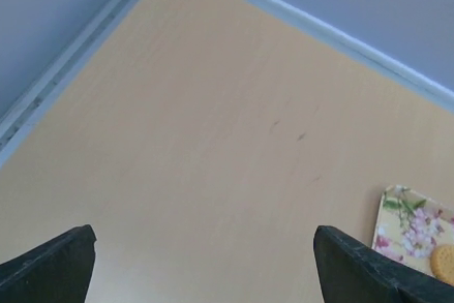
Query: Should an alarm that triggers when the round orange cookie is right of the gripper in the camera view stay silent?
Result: No.
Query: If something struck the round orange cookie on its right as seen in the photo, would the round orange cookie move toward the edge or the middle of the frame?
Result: The middle.
